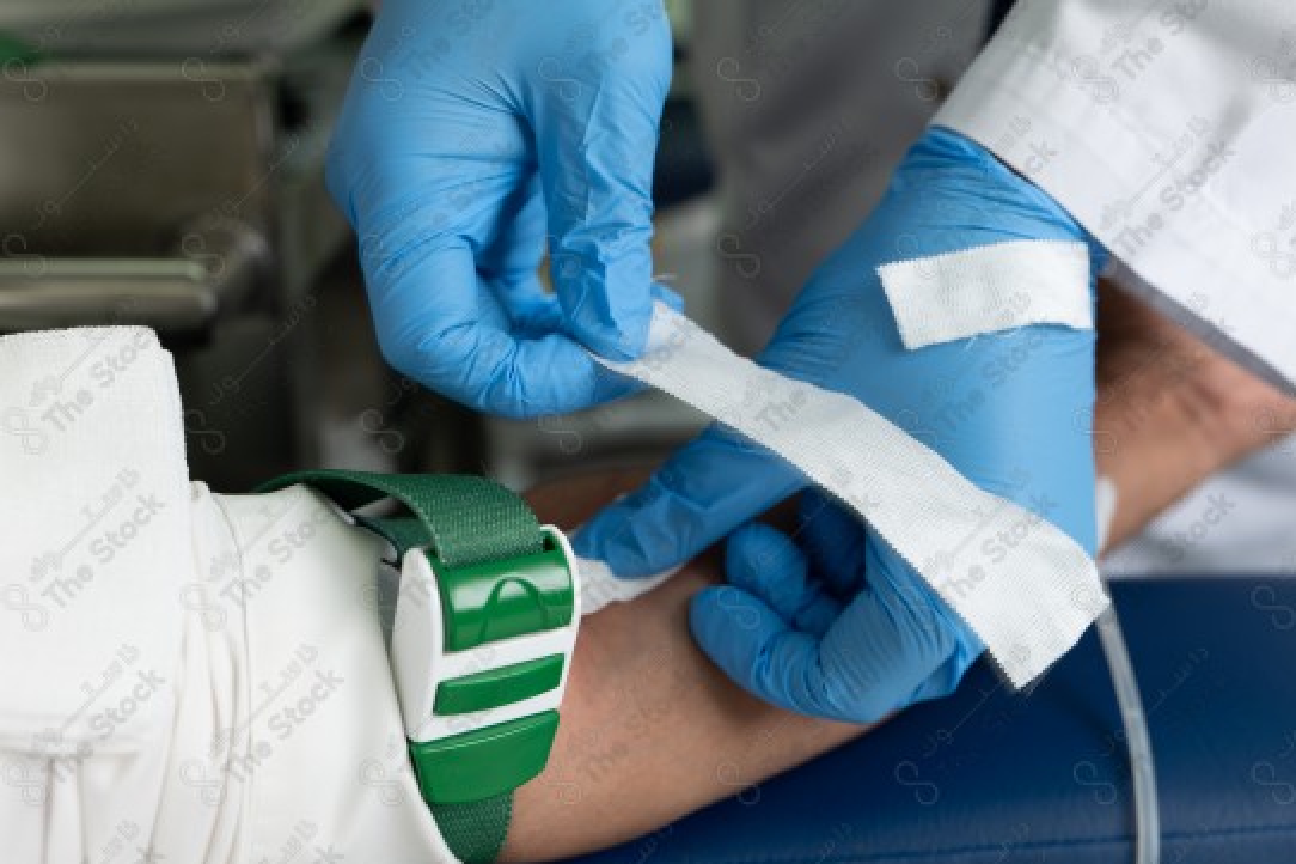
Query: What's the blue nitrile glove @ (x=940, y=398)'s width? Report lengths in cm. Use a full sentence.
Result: Edge to edge, the blue nitrile glove @ (x=940, y=398) spans 8.7 centimeters.
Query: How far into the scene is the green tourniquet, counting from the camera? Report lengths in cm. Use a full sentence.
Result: The green tourniquet is at a depth of 47.1 centimeters.
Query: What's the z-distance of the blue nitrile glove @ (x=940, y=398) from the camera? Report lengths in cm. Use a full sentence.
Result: Seen from the camera, the blue nitrile glove @ (x=940, y=398) lies at a depth of 52.9 centimeters.
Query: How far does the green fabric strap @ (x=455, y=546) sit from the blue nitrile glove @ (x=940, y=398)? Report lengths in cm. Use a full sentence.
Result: The Euclidean distance from the blue nitrile glove @ (x=940, y=398) to the green fabric strap @ (x=455, y=546) measures 12.1 centimeters.
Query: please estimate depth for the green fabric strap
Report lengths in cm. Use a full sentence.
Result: By my estimate, the green fabric strap is 47.2 centimeters from the camera.
